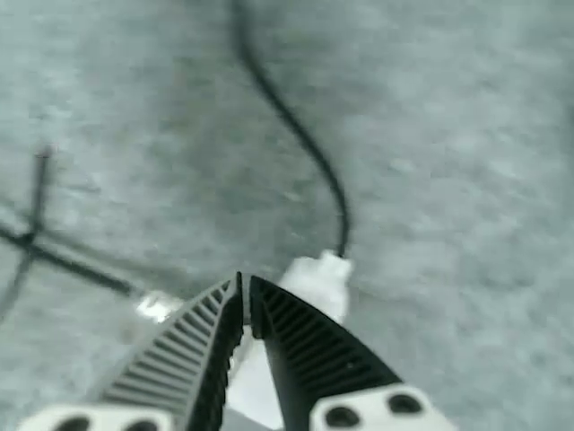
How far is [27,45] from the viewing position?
0.14 metres

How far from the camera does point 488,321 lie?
0.15 metres

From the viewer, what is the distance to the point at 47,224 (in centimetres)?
14.8

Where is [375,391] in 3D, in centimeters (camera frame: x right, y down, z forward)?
(1.7, 3.3, 7.7)

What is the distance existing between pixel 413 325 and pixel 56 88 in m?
0.15

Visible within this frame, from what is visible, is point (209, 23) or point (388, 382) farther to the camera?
point (209, 23)

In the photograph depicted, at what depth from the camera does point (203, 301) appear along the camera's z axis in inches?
4.30

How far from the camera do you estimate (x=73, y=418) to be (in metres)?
0.07

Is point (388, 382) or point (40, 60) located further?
point (40, 60)

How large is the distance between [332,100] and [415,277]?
6.9 centimetres

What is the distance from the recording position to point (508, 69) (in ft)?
0.44

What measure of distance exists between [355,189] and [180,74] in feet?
0.23

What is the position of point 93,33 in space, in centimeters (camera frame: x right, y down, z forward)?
(-6.5, -6.2, 13.7)

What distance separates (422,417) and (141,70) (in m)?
0.13

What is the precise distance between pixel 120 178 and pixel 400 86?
10.2cm

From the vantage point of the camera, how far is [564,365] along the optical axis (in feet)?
0.49

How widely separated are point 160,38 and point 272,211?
0.07m

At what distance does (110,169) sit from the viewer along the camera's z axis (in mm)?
144

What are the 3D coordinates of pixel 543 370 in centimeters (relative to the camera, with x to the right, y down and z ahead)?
(9.6, 5.7, 15.0)

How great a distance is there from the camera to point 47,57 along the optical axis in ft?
0.46

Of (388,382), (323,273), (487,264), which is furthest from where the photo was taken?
(487,264)

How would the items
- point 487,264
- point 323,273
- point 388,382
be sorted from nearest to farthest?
1. point 388,382
2. point 323,273
3. point 487,264

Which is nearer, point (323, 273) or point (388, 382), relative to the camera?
point (388, 382)
